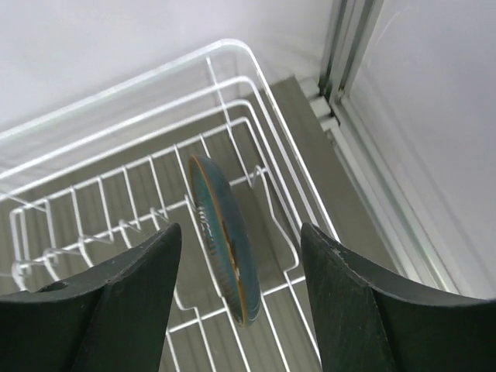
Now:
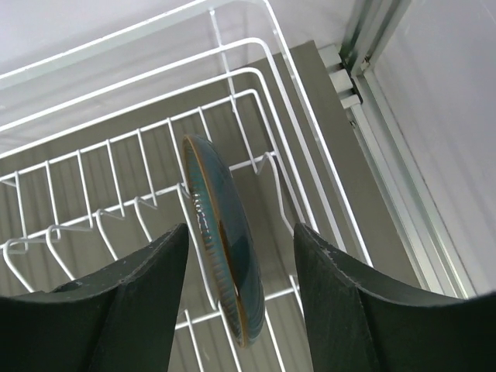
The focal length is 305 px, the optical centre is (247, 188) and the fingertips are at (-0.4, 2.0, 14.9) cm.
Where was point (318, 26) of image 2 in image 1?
[298, 64]
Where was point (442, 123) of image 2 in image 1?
[405, 137]
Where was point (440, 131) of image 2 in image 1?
[405, 144]
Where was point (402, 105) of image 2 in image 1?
[374, 125]
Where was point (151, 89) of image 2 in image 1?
[159, 122]
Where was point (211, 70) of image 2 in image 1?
[210, 104]
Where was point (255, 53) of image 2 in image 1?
[245, 88]
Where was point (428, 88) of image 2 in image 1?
[391, 109]
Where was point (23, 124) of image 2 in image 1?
[53, 156]
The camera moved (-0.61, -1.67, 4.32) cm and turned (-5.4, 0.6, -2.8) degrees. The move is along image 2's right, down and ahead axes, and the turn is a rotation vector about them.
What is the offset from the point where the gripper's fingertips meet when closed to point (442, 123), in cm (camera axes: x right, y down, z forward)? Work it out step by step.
In image 1: (405, 137)
Lens distortion: small
Corrected for the turn = (405, 137) rotated by (5.4, -0.6, 2.8) degrees = (407, 115)
Disparity in x = 407 - 442 = -35 px
Pixels from centre = 407 - 247 = 160 px
Depth = (focal length * move right - pixels from centre * move ahead) / disparity = (305 * (-0.61) - 160 * 4.32) / (-35) = (-186.05 - 691.2) / (-35) = -877.25 / (-35) = 25.1 cm
Right of the camera: about 16.2 cm
Down from the camera: about -5.4 cm
Offset = (right, down, depth) - fingertips = (16.2, -5.4, 25.1) - (-0.4, 2.0, 14.9) = (16.6, -7.4, 10.2) cm
Is that point where the fingertips would close? no
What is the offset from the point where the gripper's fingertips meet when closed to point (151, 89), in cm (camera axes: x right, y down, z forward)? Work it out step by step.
In image 1: (159, 122)
Lens distortion: small
Corrected for the turn = (159, 122) rotated by (5.4, -0.6, 2.8) degrees = (157, 86)
Disparity in x = 157 - 151 = 6 px, too small to triangulate
Depth by eye: about 26.4 cm
Right of the camera: about -8.4 cm
Down from the camera: about -8.7 cm
Offset = (right, down, depth) - fingertips = (-8.4, -8.7, 26.4) - (-0.4, 2.0, 14.9) = (-8.0, -10.7, 11.5) cm
Is that point where the fingertips would close? no
